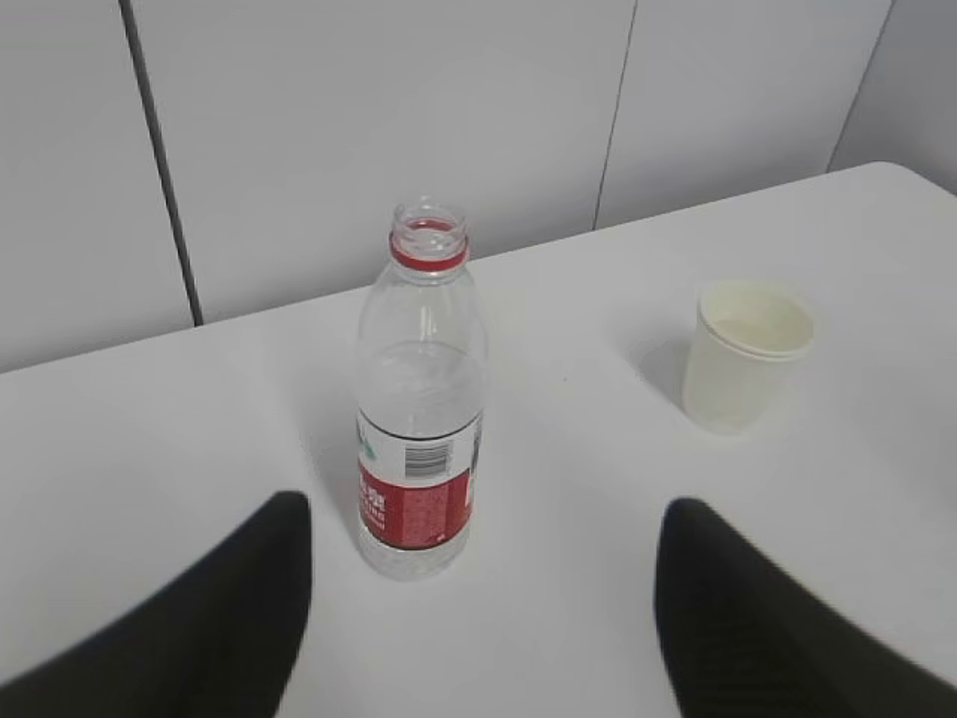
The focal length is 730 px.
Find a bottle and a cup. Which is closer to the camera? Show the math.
Bottle: pixel (422, 406), depth ~ 32.1 cm
Cup: pixel (746, 358), depth ~ 45.6 cm
Compare the depths: 32.1 < 45.6
Answer: bottle
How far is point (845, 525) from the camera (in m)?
0.455
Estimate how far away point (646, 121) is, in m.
0.706
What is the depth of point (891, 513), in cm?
46.4
